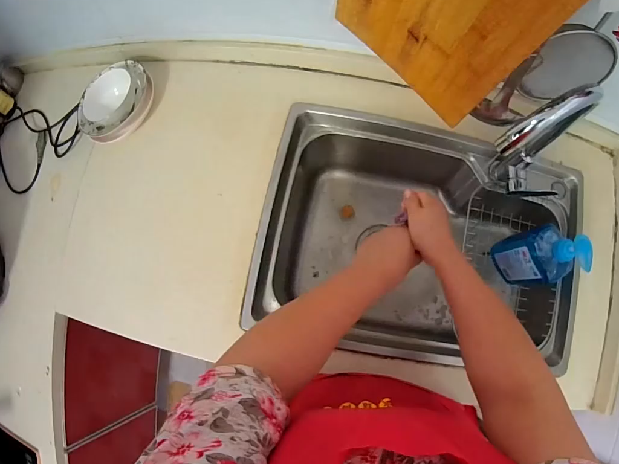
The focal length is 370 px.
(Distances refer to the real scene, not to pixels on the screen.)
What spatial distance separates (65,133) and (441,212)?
2.676 feet

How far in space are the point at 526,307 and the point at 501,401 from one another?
0.46 metres

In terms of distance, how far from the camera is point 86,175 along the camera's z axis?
0.72 m

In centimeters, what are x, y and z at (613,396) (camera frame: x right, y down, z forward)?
(57.1, 31.3, 48.3)

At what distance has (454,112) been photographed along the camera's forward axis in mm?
417

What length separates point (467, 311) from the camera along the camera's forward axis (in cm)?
38.7

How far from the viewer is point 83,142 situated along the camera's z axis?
2.374 ft

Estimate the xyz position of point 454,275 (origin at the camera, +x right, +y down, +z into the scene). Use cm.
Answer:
(17.2, 5.1, 42.0)

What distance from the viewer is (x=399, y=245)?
0.47 m

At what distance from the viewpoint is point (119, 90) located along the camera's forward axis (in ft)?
2.26

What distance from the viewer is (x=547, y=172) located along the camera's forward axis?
64.3cm

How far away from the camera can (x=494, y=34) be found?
0.876 feet

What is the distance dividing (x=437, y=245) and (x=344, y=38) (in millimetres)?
432

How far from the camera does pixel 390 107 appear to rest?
695 millimetres

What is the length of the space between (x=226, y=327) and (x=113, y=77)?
579 mm

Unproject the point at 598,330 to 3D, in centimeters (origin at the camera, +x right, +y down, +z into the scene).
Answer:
(58.3, 19.5, 57.3)
